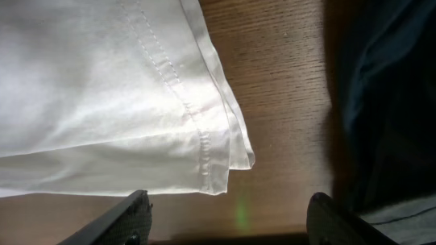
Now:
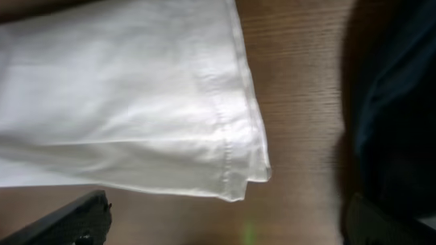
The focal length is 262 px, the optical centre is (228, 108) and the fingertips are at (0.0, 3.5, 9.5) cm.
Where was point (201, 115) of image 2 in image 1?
[166, 107]
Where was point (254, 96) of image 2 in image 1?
[224, 78]
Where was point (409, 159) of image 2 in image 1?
[405, 133]
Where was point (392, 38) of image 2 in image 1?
out of view
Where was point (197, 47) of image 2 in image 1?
[144, 29]
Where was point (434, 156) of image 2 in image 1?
[433, 130]
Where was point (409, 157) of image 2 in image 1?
[404, 131]
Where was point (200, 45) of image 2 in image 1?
[147, 25]
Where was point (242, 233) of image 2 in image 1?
[235, 216]
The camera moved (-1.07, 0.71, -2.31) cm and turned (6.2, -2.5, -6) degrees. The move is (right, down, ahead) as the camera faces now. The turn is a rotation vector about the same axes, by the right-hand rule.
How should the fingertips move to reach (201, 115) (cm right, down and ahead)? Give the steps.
In image 1: (166, 107)
Lens distortion: small
With the camera's turn undone = (166, 107) rotated by (-6.2, 2.5, 6) degrees = (177, 129)
Disparity in x = 177 - 201 = -24 px
Pixels from centre = 177 - 228 = -51 px
Depth = (focal length * move right - pixels from centre * move ahead) / disparity = (262 * (-1.07) - (-51) * (-2.31)) / (-24) = (-280.34 - 117.81) / (-24) = -398.15 / (-24) = 16.6 cm
Right of the camera = (x - centre x) * depth / focal length = (201 - 228) * 16.6 / 262 = -1.7 cm
Down from the camera = (y - centre y) * depth / focal length = (115 - 108) * 16.6 / 262 = 0.4 cm
From the fingertips = (right, down, depth) - fingertips = (-1.7, 0.4, 16.6) - (0.0, 3.5, 9.5) = (-1.7, -3.1, 7.1) cm
Between the fingers? no
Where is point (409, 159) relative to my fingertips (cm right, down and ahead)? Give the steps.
In image 1: (405, 133)
Lens distortion: small
With the camera's turn undone = (405, 133) rotated by (-6.2, 2.5, 6) degrees = (421, 183)
Disparity in y = 183 - 159 = 24 px
Pixels from centre = 183 - 108 = 75 px
Depth = (focal length * move down - pixels from centre * move ahead) / disparity = (262 * 0.71 - 75 * (-2.31)) / 24 = (186.02 - (-173.25)) / 24 = 359.27 / 24 = 15.0 cm
Right of the camera = (x - centre x) * depth / focal length = (409 - 228) * 15.0 / 262 = 10.4 cm
Down from the camera = (y - centre y) * depth / focal length = (159 - 108) * 15.0 / 262 = 2.9 cm
From the fingertips = (right, down, depth) - fingertips = (10.4, 2.9, 15.0) - (0.0, 3.5, 9.5) = (10.4, -0.6, 5.5) cm
Between the fingers? no
